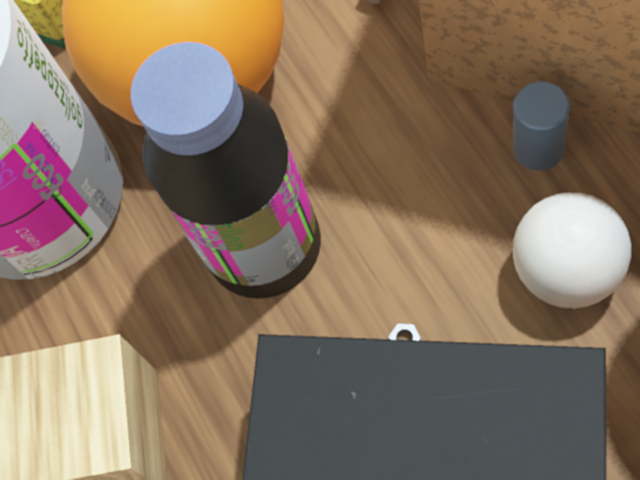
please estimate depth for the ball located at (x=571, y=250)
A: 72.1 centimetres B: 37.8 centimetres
B
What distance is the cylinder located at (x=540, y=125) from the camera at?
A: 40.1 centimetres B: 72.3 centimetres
A
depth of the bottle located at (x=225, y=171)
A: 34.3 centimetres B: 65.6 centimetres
A
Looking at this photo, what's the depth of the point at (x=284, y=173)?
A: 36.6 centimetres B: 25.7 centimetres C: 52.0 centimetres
A
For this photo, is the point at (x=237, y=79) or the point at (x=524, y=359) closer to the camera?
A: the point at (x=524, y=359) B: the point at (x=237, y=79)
A
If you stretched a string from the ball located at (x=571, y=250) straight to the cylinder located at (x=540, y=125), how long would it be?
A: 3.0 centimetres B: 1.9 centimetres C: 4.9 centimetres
C
